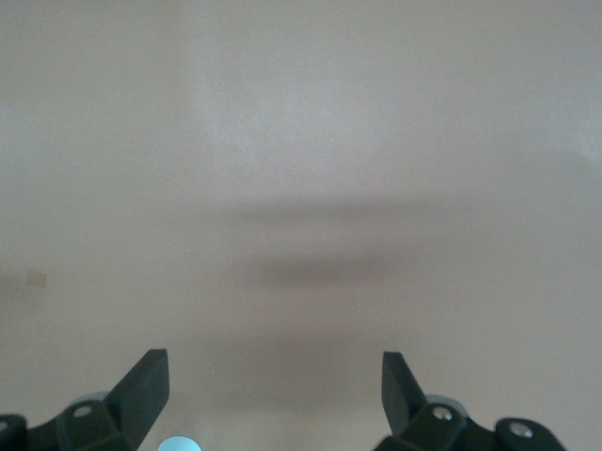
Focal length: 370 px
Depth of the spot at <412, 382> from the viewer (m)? 0.123 m
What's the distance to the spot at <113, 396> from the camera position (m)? 0.115 m
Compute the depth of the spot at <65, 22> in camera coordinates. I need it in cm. 48.5 cm
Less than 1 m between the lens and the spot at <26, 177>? yes
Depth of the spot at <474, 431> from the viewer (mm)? 104 mm
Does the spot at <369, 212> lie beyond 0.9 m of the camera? no
